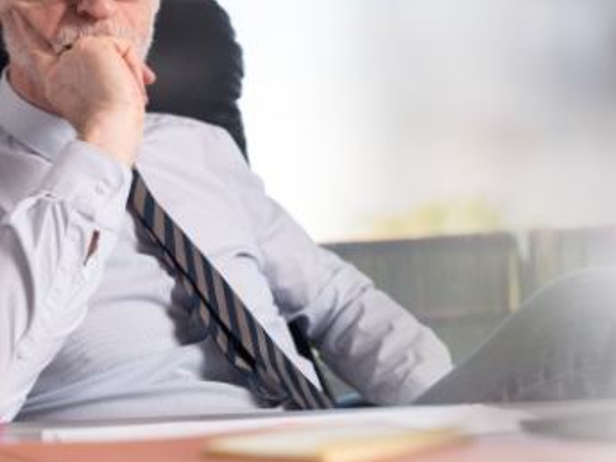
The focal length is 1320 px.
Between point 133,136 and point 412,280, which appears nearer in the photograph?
point 133,136

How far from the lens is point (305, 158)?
111 inches

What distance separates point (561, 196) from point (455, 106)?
1.12 ft

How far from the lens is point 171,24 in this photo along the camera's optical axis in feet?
4.79

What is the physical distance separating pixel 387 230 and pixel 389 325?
1.52 m

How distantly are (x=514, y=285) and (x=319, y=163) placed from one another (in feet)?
1.61

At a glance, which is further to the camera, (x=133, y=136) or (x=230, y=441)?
(x=133, y=136)

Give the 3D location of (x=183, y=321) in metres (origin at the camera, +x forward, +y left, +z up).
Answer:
(1.22, 0.11, -0.08)

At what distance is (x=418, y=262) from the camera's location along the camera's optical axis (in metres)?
2.79

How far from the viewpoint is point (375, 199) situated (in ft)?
9.56

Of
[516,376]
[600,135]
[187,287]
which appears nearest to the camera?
[600,135]

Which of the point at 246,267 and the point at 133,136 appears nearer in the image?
the point at 133,136

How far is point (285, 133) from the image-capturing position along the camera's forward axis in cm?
277

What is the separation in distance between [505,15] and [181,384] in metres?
1.65

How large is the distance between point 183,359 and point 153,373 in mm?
32

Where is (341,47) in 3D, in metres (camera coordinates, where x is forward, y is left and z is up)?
(2.84, -0.07, 0.39)

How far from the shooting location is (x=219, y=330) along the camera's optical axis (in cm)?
118

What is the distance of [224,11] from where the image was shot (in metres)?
1.50

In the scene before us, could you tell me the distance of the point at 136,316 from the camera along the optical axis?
1195mm

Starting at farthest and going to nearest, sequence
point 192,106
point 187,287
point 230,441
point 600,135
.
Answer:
point 192,106 > point 187,287 > point 600,135 > point 230,441

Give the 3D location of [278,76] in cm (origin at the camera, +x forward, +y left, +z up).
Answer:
(273, 6, 32)

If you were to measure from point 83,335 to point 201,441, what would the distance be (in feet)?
2.05

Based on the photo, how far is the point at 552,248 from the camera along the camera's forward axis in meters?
2.81
